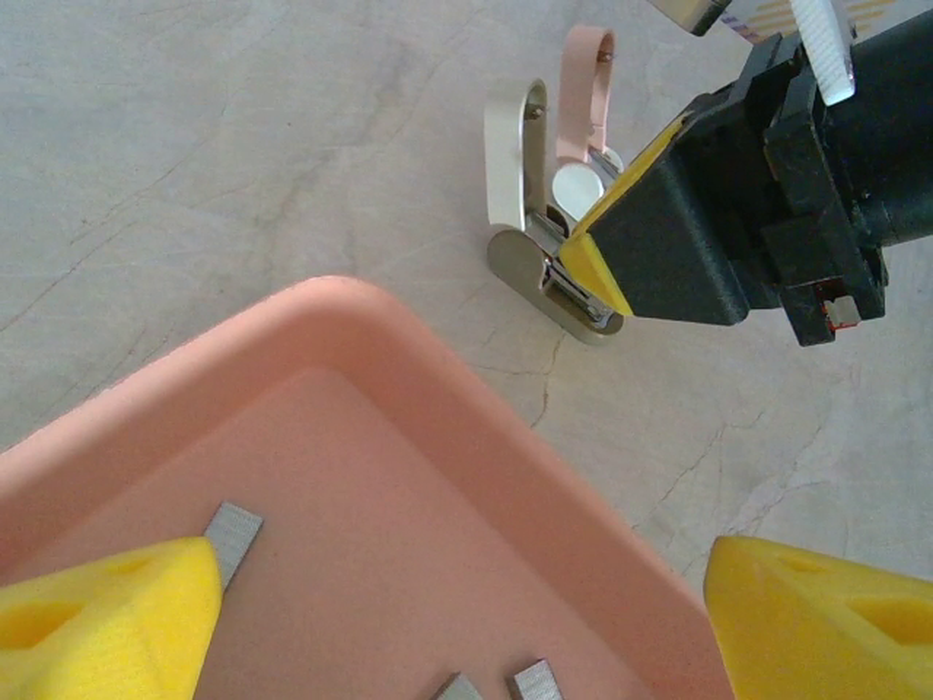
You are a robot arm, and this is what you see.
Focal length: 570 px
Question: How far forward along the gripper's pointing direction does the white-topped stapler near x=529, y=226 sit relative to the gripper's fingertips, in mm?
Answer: Still 158 millimeters.

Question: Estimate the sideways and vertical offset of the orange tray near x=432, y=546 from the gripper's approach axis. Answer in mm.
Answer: Move the gripper 9 millimeters to the left and 58 millimeters down.

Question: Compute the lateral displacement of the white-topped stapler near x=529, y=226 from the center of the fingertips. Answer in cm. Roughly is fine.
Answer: 3 centimeters to the right.

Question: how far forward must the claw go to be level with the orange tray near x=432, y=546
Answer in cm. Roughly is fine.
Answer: Something like 6 centimeters.

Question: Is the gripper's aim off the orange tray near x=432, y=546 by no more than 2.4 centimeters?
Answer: nope

